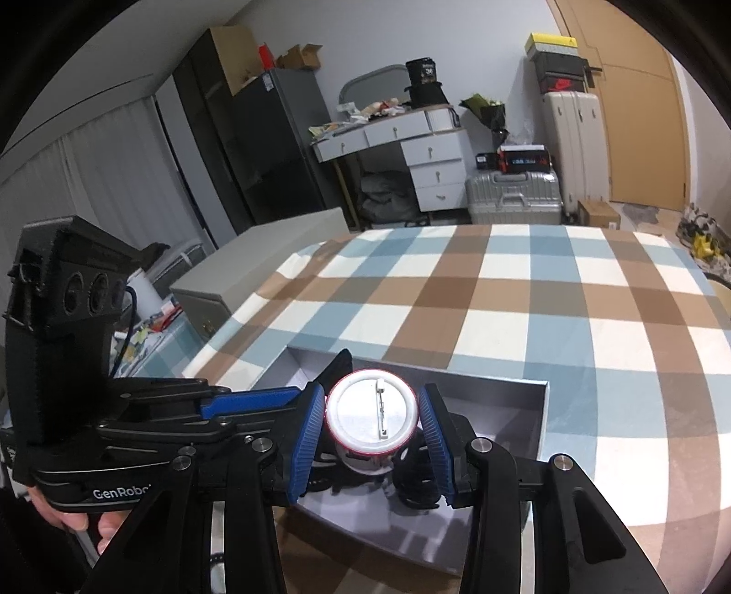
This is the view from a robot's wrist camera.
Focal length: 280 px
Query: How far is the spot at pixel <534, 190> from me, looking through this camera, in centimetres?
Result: 103.9 cm
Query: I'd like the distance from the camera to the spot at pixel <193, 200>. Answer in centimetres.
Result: 252.3 cm
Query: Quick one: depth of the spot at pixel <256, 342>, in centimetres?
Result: 35.0 cm
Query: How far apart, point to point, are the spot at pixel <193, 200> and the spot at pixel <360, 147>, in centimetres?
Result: 222.6 cm
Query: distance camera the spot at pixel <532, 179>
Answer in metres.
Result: 1.013 m
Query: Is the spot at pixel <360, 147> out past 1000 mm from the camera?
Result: yes
